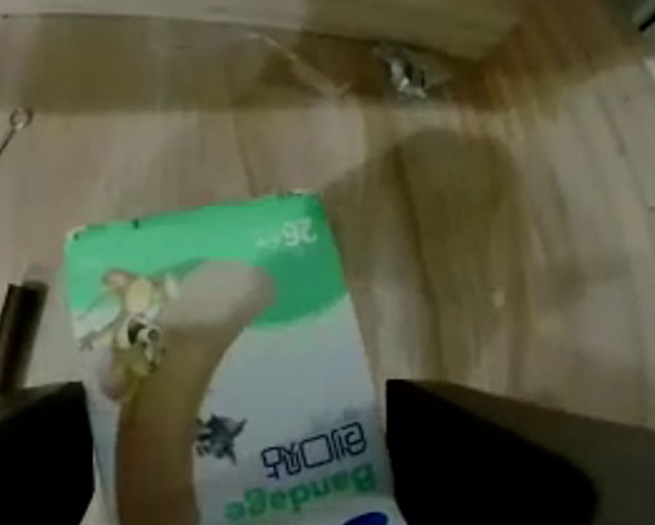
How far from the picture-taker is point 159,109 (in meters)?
0.168

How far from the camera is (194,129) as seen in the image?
0.172m

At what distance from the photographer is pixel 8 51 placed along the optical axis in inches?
5.57

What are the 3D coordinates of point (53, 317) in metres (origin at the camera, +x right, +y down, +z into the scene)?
(-0.115, 0.028, 0.137)

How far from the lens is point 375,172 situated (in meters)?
0.201

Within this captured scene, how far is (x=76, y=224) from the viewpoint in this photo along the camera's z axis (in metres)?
0.147

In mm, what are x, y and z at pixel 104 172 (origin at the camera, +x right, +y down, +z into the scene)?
(-105, -41, 155)

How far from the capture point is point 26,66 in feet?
0.474

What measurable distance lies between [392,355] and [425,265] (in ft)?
0.161

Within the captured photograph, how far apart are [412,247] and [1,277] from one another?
0.658ft

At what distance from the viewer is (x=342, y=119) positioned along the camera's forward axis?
20.0 centimetres

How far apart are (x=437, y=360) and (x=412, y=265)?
4.9 cm

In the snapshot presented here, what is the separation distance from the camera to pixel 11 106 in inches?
5.50

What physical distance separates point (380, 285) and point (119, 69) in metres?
0.177

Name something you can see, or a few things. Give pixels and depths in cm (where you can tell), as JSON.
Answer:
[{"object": "thin dark strip", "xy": [13, 340], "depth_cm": 12.5}, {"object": "green-and-white bandage box", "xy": [232, 420]}]
